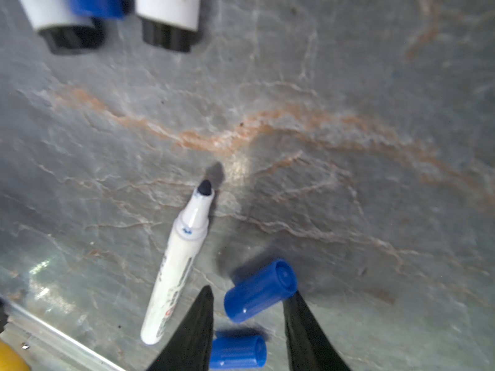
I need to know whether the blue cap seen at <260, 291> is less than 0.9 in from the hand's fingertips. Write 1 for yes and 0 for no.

1

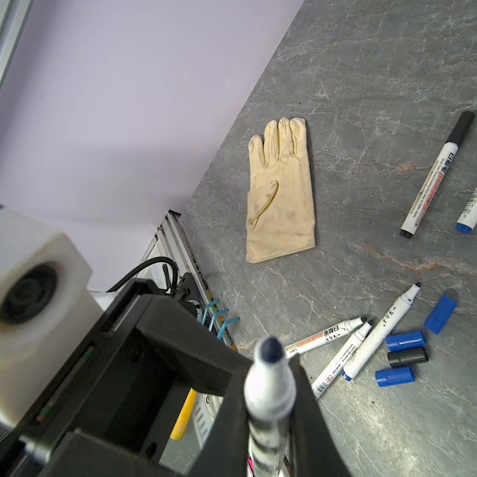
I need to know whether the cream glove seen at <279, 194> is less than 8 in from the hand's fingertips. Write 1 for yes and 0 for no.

0

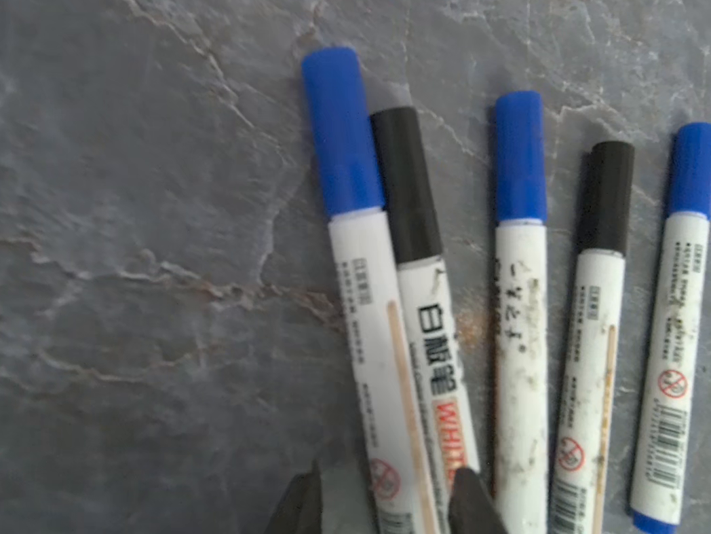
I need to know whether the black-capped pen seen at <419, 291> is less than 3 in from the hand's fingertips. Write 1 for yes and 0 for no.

1

